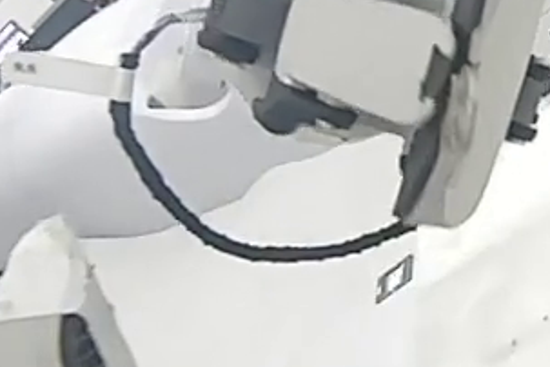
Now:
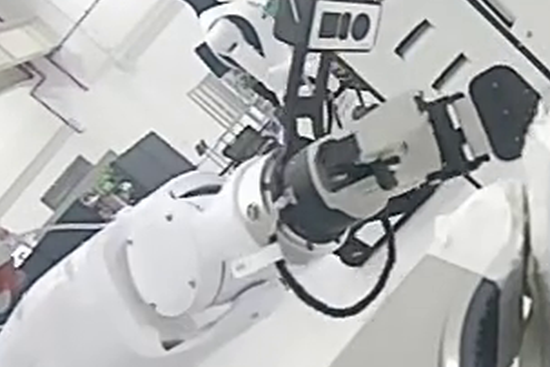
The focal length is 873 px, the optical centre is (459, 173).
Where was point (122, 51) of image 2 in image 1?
out of view
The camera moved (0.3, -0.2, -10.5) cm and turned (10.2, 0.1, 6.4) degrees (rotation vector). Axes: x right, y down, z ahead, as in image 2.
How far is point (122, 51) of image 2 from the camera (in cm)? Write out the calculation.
Same point in image 1: out of view, so can't triangulate
Depth ≈ 567.8 cm
